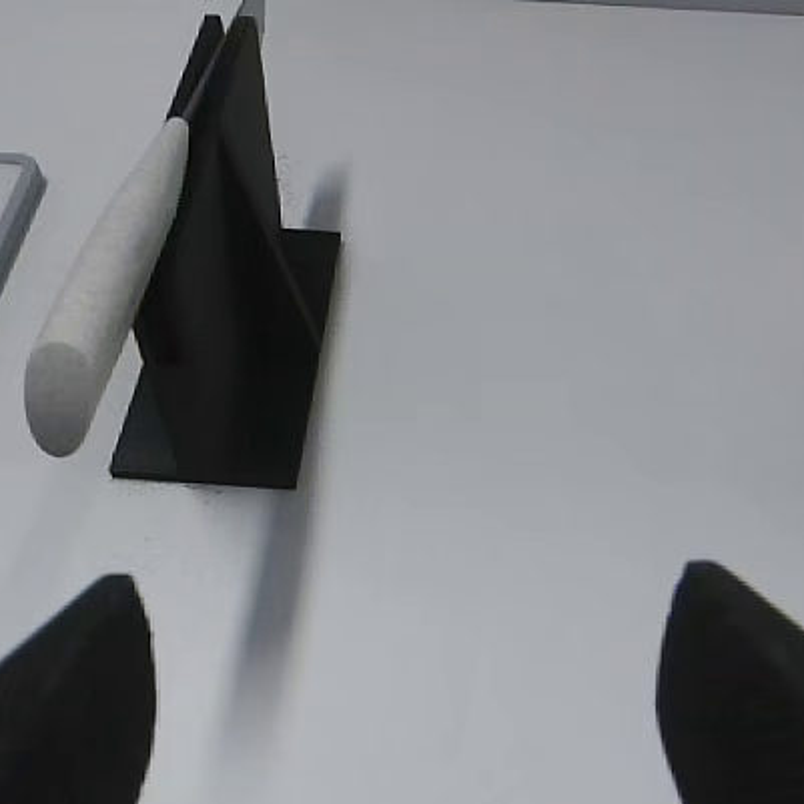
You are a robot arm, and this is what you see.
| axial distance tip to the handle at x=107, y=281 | 7.0 inches |
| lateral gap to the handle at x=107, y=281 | left: 3.3 inches |
